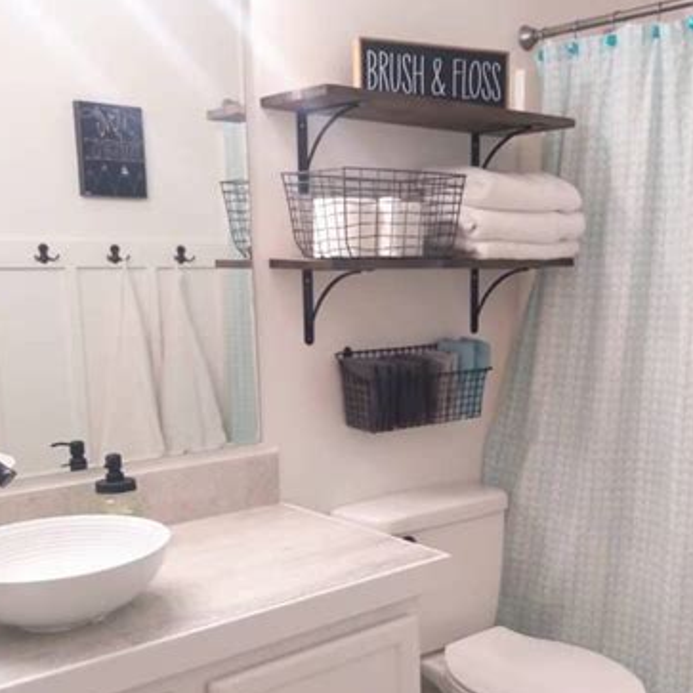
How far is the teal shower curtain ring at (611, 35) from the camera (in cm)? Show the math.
Edge pixels: (613, 12), (611, 47)
Real size ≈ 8.3 cm
Size in pixels = sqrt((613 - 611)^2 + (47 - 12)^2) = 35 px
Focal length ≈ 940 px
Distance from the camera = focal length * real size / size in pixels = 940 * 8.3 / 35 = 222.9 cm
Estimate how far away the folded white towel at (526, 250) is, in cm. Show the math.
Edge pixels: (459, 248), (579, 248)
Real size ≈ 28.2 cm
Size in pixels = 579 - 459 = 120 px
Distance from the camera = focal length * real size / size in pixels = 940 * 28.2 / 120 = 220.9 cm
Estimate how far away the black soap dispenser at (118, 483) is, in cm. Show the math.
Edge pixels: (115, 452), (115, 514)
Real size ≈ 11.7 cm
Size in pixels = 514 - 452 = 62 px
Distance from the camera = focal length * real size / size in pixels = 940 * 11.7 / 62 = 177.4 cm
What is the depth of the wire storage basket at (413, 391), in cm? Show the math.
Edge pixels: (339, 384), (491, 368)
Real size ≈ 36.2 cm
Size in pixels = sqrt((491 - 339)^2 + (384 - 368)^2) = 153 px
Distance from the camera = focal length * real size / size in pixels = 940 * 36.2 / 153 = 222.4 cm
